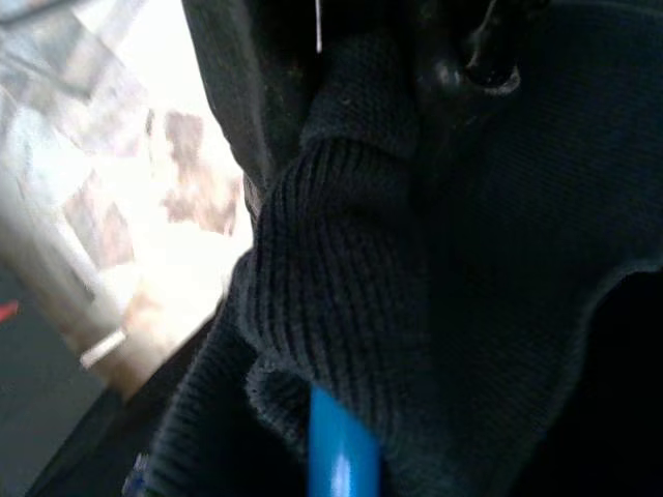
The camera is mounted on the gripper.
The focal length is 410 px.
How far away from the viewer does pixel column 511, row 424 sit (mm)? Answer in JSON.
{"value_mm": 71}
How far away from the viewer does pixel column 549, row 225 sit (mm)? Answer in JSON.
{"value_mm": 86}
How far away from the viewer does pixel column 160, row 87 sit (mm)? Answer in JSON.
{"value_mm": 969}
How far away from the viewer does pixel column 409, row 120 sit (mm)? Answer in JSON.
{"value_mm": 57}
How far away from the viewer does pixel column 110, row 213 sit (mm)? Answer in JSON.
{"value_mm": 1205}
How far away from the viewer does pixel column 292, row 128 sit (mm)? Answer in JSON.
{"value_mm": 63}
